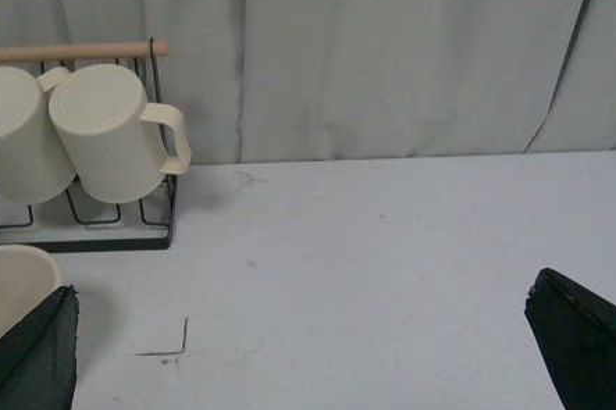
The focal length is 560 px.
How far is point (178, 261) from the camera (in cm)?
50.4
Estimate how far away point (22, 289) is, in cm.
40.2
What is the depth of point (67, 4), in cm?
51.0
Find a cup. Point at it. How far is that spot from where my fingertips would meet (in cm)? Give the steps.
Where the fingertips would meet: at (279, 289), depth ~ 10.0 cm
Cup: at (106, 123), depth ~ 41.7 cm
Forward = object depth - fingertip depth = 41.7 - 10.0 = 31.7 cm
Right of the fingertips ~ -10.5 cm
Down from the fingertips ~ -5.4 cm
Straight-line distance = sqrt(forward**2 + right**2 + down**2) = sqrt(31.7**2 + (-10.5)**2 + (-5.4)**2) = 33.8 cm
